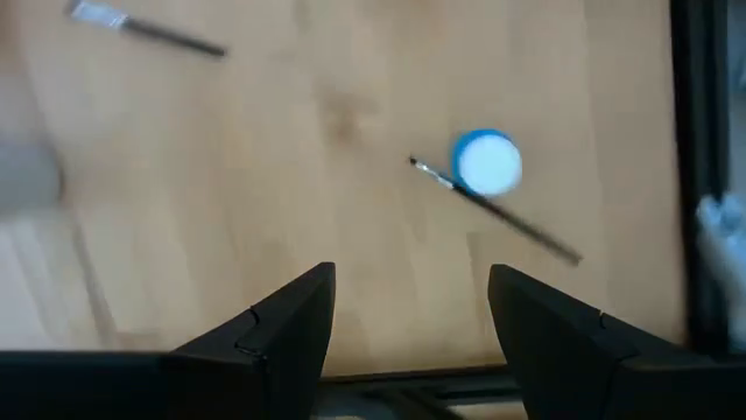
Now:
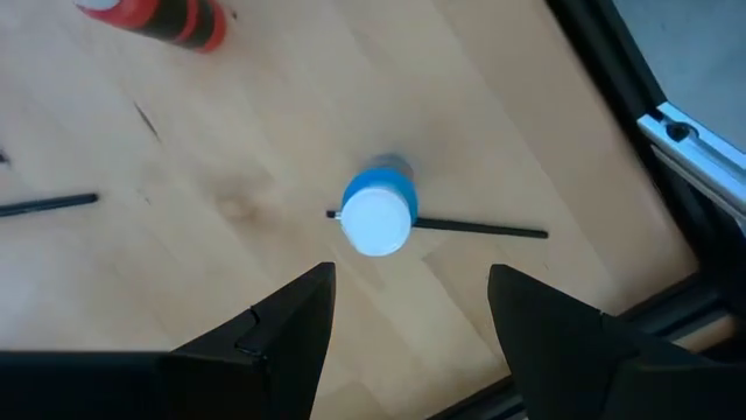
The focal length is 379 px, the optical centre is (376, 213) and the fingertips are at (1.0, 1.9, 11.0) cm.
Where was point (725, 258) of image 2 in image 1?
[712, 346]
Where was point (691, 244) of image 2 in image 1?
[689, 322]
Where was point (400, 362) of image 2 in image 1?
[403, 315]
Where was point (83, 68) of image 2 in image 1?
out of view
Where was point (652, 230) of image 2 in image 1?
[664, 297]
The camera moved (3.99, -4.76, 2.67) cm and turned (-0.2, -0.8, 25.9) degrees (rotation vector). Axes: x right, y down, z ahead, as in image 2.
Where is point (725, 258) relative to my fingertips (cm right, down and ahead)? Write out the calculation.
Same point in image 1: (712, 346)
Lens distortion: small
With the camera's turn undone = (712, 346) rotated by (0.2, 0.8, -25.9) degrees = (746, 183)
Shift in y = 183 − 258 = -75 px
Pixels from centre = 183 − 213 = -30 px
Depth = (focal length × move down − pixels from centre × move ahead) ÷ shift = (379 × (-4.76) − (-30) × 2.67) ÷ (-75) = (-1804.04 − (-80.1)) ÷ (-75) = -1723.94 ÷ (-75) = 23.0 cm
Right of the camera ≈ 21.5 cm
Down from the camera ≈ 2.7 cm
From the fingertips = (right, down, depth) − fingertips = (21.5, 2.7, 23.0) − (1.0, 1.9, 11.0) = (20.5, 0.8, 12.0) cm
Between the fingers? no
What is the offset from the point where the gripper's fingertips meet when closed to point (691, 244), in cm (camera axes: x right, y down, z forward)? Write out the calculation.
Same point in image 1: (689, 322)
Lens distortion: small
With the camera's turn undone = (689, 322) rotated by (0.2, 0.8, -25.9) degrees = (714, 171)
Shift in y = 171 − 244 = -73 px
Pixels from centre = 171 − 213 = -42 px
Depth = (focal length × move down − pixels from centre × move ahead) ÷ shift = (379 × (-4.76) − (-42) × 2.67) ÷ (-73) = (-1804.04 − (-112.14)) ÷ (-73) = -1691.9 ÷ (-73) = 23.2 cm
Right of the camera ≈ 19.6 cm
Down from the camera ≈ 1.9 cm
From the fingertips = (right, down, depth) − fingertips = (19.6, 1.9, 23.2) − (1.0, 1.9, 11.0) = (18.6, 0.0, 12.2) cm
Between the fingers? no
